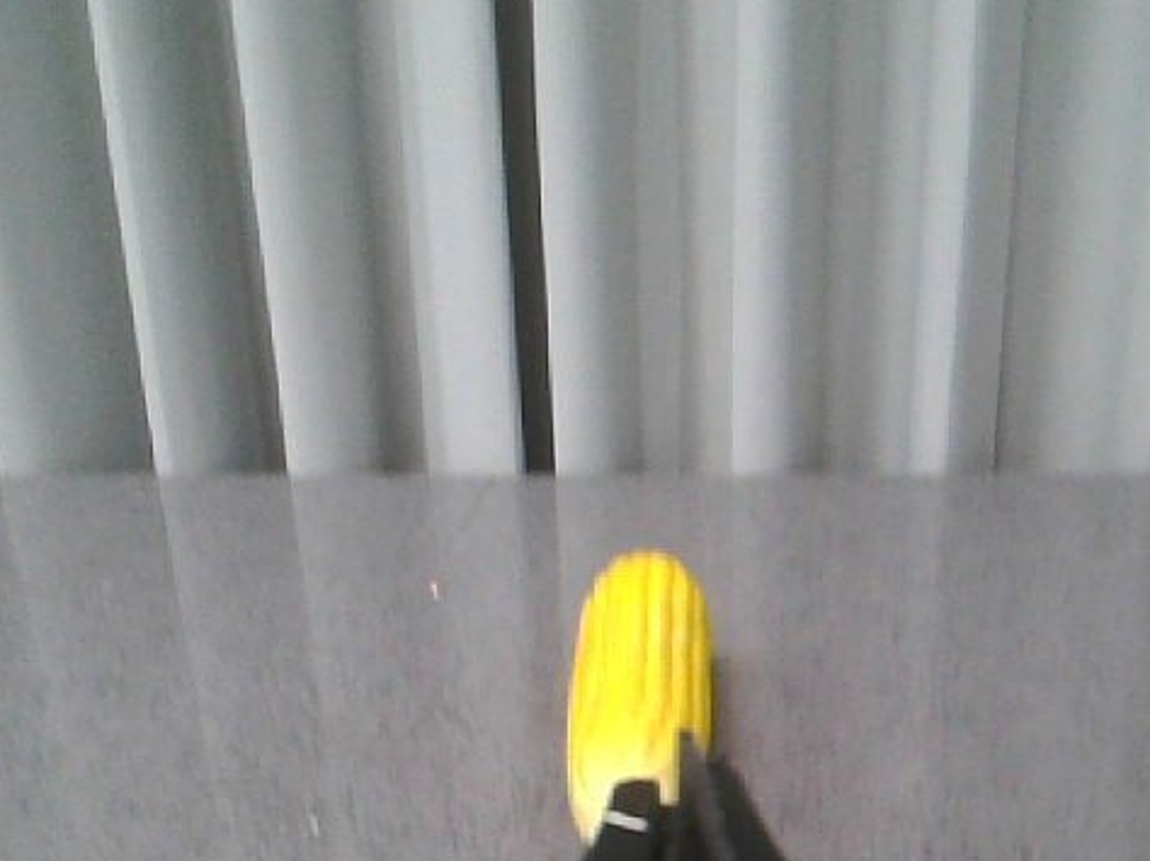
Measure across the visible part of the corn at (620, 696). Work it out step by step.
Physical size ≈ 4.9 cm
Edges: (568, 696), (714, 696)
Size in pixels = 714 - 568 = 146 px
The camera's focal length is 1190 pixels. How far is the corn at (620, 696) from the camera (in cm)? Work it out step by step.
Depth = focal length × physical size / size in pixels = 1190 × 4.9 / 146 = 39.9 cm
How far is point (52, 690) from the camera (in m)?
0.480
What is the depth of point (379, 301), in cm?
76.9
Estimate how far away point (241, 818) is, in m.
0.387
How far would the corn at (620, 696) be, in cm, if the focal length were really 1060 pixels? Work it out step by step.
Depth = focal length × physical size / size in pixels = 1060 × 4.9 / 146 = 35.6 cm
